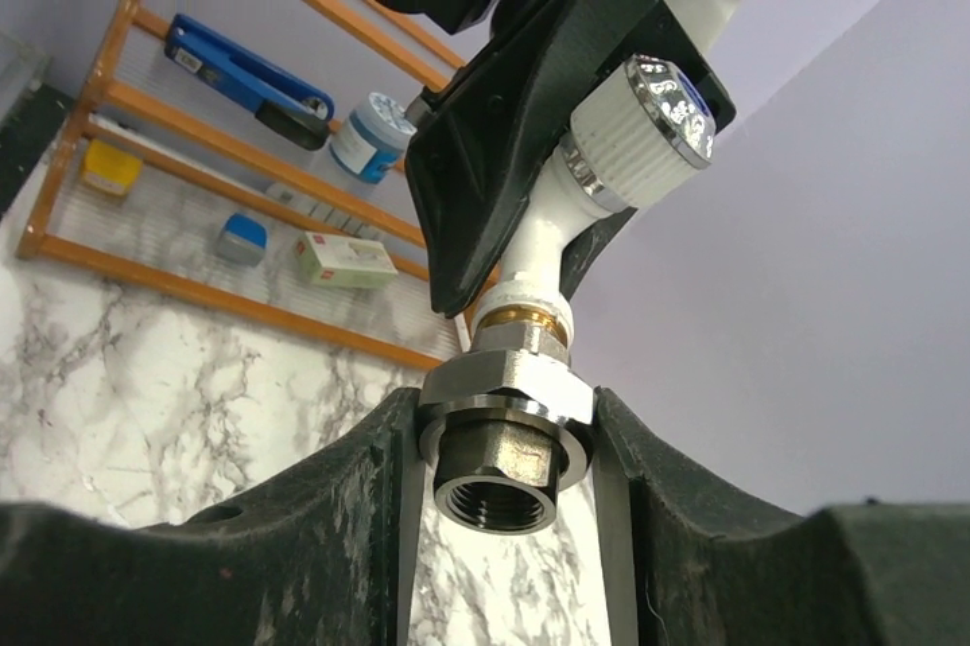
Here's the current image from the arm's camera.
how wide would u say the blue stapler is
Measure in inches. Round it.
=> 2in
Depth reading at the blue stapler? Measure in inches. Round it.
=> 21in
